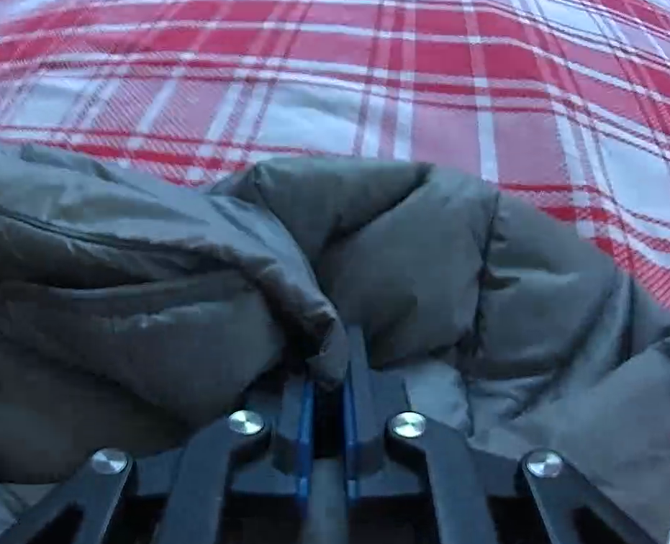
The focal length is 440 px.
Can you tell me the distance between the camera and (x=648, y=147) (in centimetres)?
18.3

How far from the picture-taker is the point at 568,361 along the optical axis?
0.373 feet

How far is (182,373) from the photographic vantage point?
9.7 cm

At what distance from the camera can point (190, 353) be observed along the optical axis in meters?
0.097

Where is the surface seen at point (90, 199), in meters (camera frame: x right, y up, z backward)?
(-0.064, 0.018, -0.101)

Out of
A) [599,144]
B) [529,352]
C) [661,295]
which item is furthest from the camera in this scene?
[599,144]

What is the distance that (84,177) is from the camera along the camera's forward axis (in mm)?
108

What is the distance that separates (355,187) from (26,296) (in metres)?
0.102

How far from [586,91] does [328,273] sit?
0.190 meters

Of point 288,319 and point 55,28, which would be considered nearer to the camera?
point 288,319

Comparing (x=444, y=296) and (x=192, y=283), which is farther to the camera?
(x=444, y=296)

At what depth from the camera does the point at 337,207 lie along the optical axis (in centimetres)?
13.3

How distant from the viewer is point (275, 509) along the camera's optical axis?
2.74 inches

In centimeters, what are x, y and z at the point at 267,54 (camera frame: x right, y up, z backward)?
(-3.8, 12.0, -22.2)

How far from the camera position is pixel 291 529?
0.262 ft

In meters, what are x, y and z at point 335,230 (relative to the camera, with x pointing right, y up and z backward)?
(0.000, 0.012, -0.133)

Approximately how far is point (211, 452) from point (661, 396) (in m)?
0.102

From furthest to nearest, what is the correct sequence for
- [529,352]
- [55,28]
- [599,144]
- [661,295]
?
[55,28] > [599,144] > [661,295] > [529,352]

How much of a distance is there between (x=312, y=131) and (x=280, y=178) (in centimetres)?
6.1

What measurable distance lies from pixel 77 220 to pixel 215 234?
0.037 m

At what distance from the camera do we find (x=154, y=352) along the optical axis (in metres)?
0.096

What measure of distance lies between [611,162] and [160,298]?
7.78 inches

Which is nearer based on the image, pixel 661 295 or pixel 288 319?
pixel 288 319
